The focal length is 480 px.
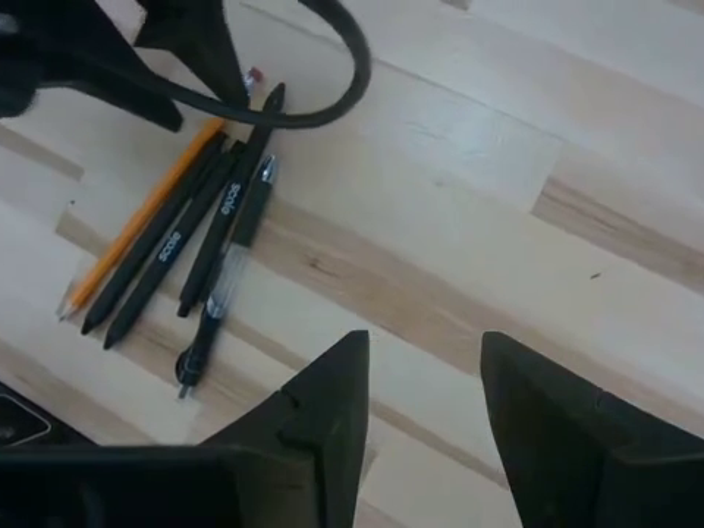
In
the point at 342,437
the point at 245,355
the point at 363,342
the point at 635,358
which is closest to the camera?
the point at 342,437

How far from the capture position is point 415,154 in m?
0.26

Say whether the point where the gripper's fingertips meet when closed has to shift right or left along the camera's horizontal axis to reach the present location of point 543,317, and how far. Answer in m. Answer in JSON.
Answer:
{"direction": "right", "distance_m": 0.083}

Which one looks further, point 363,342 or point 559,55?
point 559,55

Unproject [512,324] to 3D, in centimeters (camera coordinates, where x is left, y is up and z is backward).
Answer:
(-8.5, -3.2, -24.6)

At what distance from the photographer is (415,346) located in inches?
10.08

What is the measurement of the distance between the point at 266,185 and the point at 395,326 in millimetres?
108

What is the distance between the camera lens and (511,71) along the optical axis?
0.830 feet

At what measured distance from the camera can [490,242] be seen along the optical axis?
0.25 meters

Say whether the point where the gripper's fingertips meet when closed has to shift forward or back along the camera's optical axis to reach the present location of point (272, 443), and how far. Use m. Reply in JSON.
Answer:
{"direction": "back", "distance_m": 0.049}

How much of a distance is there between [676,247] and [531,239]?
0.236 feet

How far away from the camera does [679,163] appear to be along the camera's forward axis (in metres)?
0.23

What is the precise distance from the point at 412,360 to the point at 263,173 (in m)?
0.13

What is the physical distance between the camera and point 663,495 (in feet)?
0.15

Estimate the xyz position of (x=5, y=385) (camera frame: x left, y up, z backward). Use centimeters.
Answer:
(21.7, -7.6, -30.9)

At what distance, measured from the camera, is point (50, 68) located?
0.744ft

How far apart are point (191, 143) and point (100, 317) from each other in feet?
0.39

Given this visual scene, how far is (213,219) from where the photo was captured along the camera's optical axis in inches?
10.94

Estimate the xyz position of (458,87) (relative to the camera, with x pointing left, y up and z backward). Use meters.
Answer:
(-0.059, 0.097, -0.259)

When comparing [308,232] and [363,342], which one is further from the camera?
[308,232]

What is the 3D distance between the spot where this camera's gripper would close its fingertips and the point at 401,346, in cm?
15.2

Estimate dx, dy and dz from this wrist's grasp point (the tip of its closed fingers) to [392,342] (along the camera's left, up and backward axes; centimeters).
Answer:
(-0.5, -2.4, -15.1)

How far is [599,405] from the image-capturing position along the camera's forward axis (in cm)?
6.7

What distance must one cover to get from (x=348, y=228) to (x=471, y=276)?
0.07 metres

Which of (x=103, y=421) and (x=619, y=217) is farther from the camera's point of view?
(x=103, y=421)

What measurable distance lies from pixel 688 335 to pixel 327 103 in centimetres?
22.7

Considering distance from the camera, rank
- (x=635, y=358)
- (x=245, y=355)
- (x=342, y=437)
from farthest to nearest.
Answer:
(x=245, y=355), (x=635, y=358), (x=342, y=437)
